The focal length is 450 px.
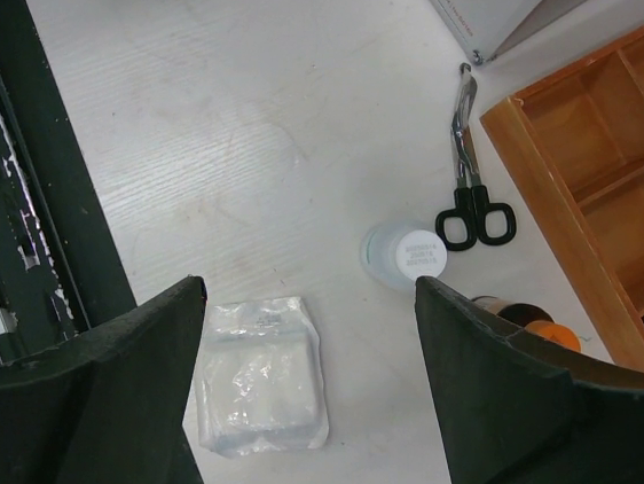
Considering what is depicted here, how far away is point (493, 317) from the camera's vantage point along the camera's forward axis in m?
0.108

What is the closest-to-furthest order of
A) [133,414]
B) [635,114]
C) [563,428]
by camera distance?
[563,428], [133,414], [635,114]

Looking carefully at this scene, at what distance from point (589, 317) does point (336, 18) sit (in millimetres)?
307

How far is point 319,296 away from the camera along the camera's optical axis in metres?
0.340

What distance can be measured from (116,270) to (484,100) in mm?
317

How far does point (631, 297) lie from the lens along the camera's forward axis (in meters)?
0.323

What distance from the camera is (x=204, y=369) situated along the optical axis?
325 millimetres

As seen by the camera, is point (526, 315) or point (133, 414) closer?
point (133, 414)

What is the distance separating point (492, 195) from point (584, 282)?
3.65 inches

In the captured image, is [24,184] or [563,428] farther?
[24,184]

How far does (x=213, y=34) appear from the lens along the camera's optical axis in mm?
345

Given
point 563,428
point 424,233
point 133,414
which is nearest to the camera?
point 563,428

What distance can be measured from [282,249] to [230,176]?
0.225 ft

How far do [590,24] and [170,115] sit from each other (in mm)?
345

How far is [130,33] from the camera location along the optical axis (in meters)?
0.342

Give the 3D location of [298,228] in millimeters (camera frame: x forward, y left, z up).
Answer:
(341, 18, 10)

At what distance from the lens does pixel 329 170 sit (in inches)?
13.57

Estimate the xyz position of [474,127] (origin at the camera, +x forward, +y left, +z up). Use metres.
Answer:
(0.353, -0.121, 0.090)

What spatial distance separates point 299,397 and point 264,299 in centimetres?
7.4

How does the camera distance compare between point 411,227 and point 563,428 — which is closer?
point 563,428

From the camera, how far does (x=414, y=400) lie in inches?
13.36

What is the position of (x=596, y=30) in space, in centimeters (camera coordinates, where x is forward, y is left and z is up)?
(36.0, -22.3, 17.2)

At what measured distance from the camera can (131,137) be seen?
339mm
